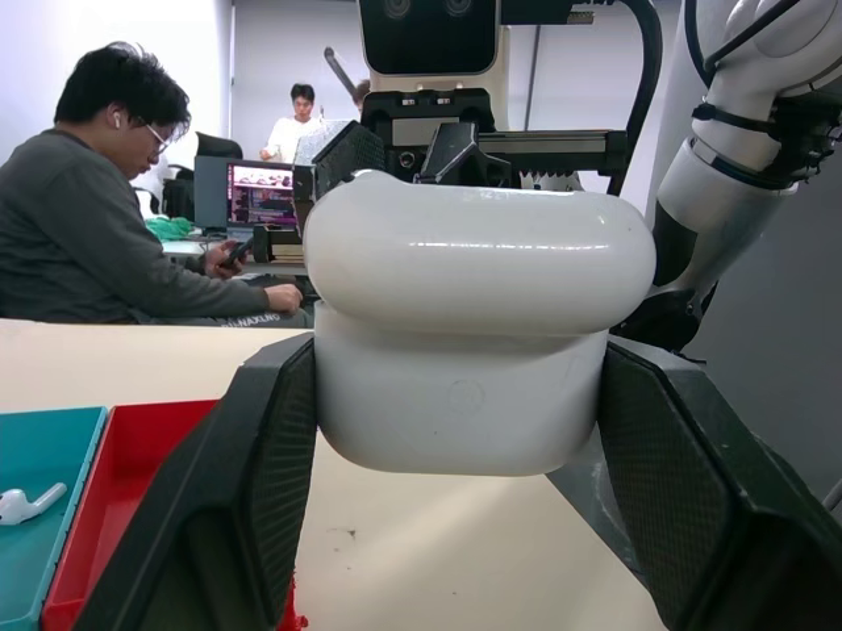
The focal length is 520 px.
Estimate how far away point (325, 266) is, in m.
0.076
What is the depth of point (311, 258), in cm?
7.8
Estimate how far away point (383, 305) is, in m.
0.077
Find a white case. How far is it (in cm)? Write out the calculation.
Pixel: (472, 330)
Edges: (315, 314), (606, 345)
Apparent span = sqrt((606 - 315)^2 + (345 - 314)^2) = 293 px
Physical span ≈ 5.0 cm
Distance from the camera = focal length * physical span / apparent span = 520 * 5.0 / 293 = 8.9 cm
